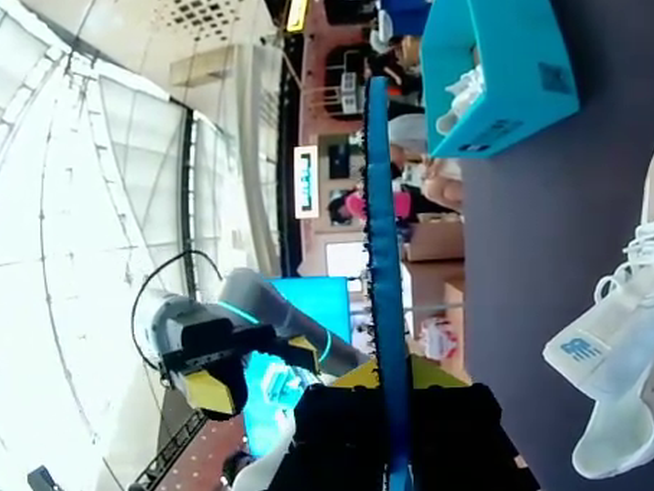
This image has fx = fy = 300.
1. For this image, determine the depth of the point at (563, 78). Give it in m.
0.25 meters
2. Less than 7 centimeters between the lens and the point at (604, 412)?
no
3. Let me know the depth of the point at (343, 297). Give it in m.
1.52 meters
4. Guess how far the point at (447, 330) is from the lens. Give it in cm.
217 centimeters
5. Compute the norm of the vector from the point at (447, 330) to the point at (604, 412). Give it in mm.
2202 millimeters
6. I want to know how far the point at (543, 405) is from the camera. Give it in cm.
37 centimeters
